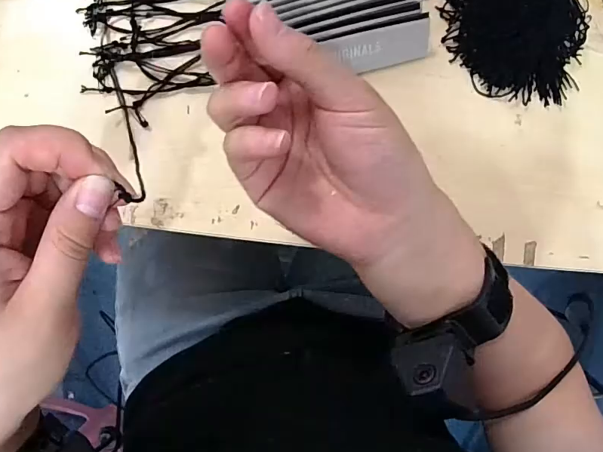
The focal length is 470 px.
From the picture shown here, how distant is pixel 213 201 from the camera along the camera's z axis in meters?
0.292

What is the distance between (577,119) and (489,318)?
21.3 cm

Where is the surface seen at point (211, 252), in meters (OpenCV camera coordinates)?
(-0.085, 0.025, 0.433)

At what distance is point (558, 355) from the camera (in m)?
0.280

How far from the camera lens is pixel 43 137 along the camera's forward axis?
0.451 ft

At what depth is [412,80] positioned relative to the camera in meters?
0.309

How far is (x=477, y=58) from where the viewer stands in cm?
31.3

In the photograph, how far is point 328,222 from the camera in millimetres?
200

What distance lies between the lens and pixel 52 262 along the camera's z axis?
0.481 feet

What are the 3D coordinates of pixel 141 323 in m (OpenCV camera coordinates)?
(-0.155, 0.097, 0.429)

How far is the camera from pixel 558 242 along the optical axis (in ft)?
1.065

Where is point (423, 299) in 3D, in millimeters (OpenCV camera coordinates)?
(60, 36, 219)

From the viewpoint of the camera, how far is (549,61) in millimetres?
321

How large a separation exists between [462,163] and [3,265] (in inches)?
11.20
